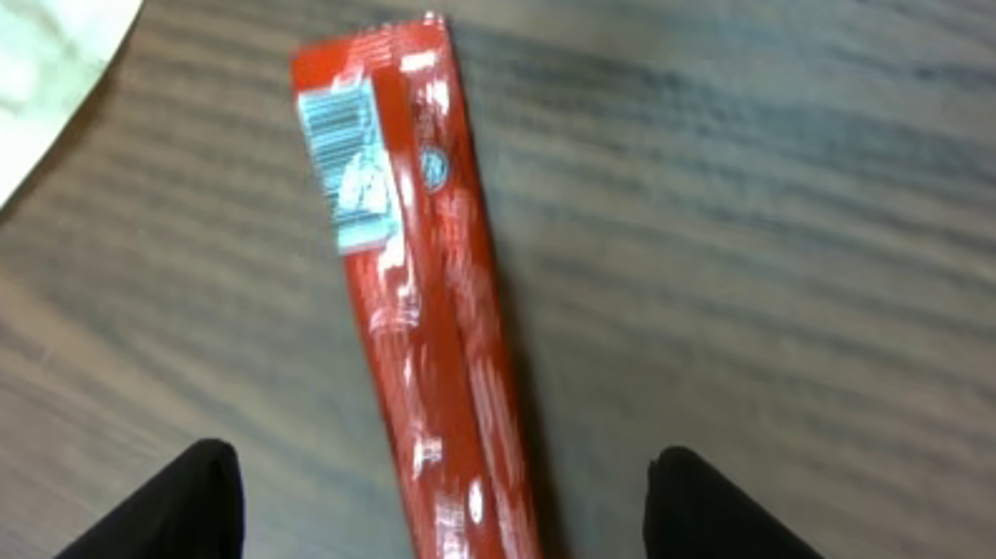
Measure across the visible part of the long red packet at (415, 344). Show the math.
True size: about 2.8 cm
Edges: (367, 356), (499, 325)
Size in the image = sqrt((499 - 367)^2 + (356 - 325)^2) = 136 px
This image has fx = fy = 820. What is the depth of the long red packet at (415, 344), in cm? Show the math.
Distance from the camera = focal length * true size / size in the image = 820 * 2.8 / 136 = 16.9 cm
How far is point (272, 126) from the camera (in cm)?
17.4
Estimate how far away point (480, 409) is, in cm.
16.3
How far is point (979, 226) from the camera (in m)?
0.152
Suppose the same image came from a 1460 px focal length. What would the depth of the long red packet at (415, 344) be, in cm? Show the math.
Distance from the camera = focal length * true size / size in the image = 1460 * 2.8 / 136 = 30.1 cm
